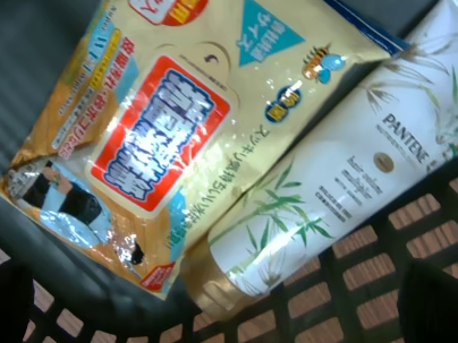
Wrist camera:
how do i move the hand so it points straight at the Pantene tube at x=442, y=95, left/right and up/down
Shift it 12 centimeters right and 2 centimeters up.
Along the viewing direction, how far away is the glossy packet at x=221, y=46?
About 17 centimeters.
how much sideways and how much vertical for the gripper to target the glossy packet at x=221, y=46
Adjust 1 centimeter right and 4 centimeters up.
